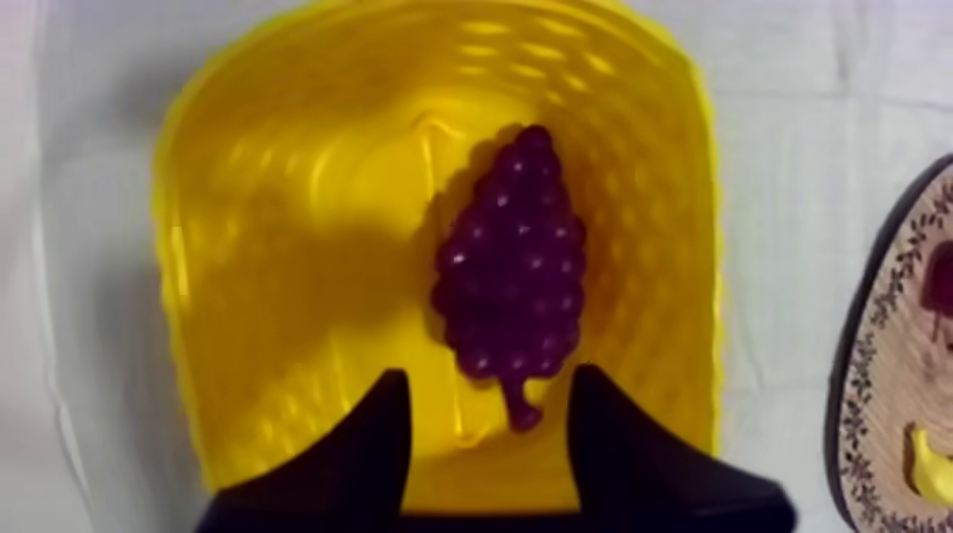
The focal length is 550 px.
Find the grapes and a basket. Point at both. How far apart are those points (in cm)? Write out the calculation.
Grapes: at (515, 261), depth ≈ 24.1 cm
Basket: at (270, 227), depth ≈ 24.7 cm
Offset in the image plane ≈ 11.6 cm
Depth offset = 24.7 - 24.1 = 0.6 cm
Total distance = sqrt(offset in the image plane^2 + depth offset^2) = sqrt(11.6^2 + 0.6^2) = 11.6 cm
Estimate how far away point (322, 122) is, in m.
0.251
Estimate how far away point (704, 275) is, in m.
0.172
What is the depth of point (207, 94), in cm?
16.8
